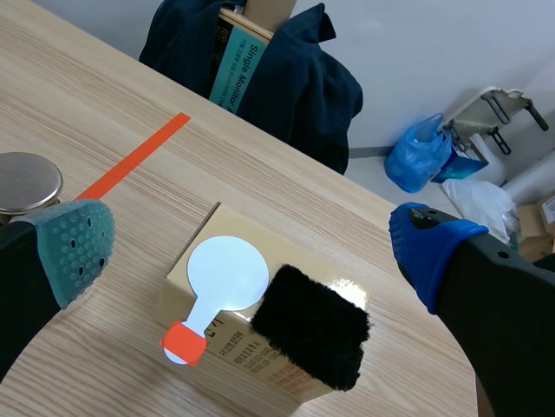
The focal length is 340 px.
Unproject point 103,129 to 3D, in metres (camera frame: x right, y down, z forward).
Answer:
(-0.248, -0.107, 0.466)

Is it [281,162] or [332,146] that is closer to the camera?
[281,162]

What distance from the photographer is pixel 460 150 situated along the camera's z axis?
6.395ft

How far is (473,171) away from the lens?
2.04 meters

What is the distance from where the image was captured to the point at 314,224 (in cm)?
50.1

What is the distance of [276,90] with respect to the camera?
0.58 meters

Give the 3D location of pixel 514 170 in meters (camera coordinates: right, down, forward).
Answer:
(1.515, -0.233, 2.190)

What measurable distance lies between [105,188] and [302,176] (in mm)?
286

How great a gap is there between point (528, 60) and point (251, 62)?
1.84 meters

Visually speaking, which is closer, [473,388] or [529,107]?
[473,388]

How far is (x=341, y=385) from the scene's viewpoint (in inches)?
10.52

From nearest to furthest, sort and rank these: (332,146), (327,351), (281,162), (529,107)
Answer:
(327,351), (281,162), (332,146), (529,107)

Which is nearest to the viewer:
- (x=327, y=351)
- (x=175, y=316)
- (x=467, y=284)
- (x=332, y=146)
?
(x=467, y=284)

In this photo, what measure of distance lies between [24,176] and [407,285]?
46.4 cm

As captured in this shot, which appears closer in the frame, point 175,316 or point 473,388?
point 175,316

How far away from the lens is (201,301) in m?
0.27

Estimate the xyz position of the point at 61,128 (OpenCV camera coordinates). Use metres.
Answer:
(-0.292, -0.103, 0.441)

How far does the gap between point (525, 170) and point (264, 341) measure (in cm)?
244.7

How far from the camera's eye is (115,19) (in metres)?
0.83

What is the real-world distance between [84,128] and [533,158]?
96.74 inches

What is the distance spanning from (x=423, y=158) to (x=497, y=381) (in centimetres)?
191.9

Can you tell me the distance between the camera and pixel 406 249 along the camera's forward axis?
107 mm

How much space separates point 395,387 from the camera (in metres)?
0.39
